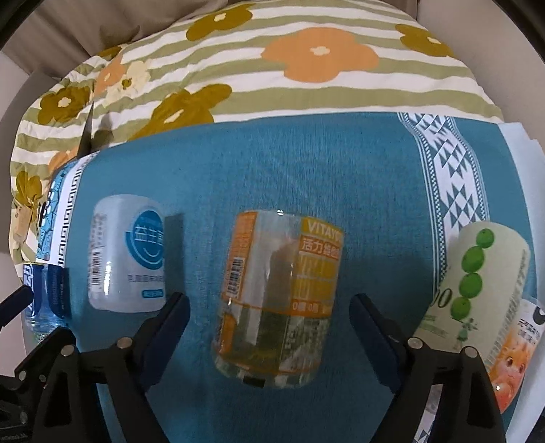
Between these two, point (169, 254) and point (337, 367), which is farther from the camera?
point (169, 254)

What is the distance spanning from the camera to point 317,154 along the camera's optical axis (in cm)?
16.6

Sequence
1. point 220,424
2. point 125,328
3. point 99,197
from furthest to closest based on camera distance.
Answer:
point 99,197 > point 125,328 > point 220,424

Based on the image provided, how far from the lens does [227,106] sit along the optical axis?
0.442 meters

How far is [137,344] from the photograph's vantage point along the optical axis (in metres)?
0.063

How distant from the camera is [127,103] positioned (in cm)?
55.4

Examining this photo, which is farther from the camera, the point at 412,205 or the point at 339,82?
the point at 339,82

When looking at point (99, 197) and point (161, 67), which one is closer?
point (99, 197)

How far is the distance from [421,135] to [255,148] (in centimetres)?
14.9

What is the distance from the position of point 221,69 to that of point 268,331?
0.618 meters

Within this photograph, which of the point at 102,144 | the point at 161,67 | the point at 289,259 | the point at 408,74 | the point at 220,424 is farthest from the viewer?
the point at 161,67

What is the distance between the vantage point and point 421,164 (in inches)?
5.84

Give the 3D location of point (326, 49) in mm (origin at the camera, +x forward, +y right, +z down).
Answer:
(440, 141, -450)

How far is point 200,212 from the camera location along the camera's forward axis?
0.557 feet

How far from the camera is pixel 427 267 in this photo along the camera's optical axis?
12.9 centimetres

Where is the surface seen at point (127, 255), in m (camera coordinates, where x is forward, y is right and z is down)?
(0.116, -0.089, 0.019)

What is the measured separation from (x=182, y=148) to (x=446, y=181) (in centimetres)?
23.5

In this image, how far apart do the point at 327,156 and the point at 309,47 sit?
19.96 inches

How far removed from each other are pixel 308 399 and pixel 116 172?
289mm

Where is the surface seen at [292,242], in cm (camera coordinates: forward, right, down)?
(9.2, 0.8, 0.9)

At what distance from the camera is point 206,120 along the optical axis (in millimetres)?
438

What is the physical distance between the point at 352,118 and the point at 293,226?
142 millimetres

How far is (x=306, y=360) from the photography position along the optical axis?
0.085 metres
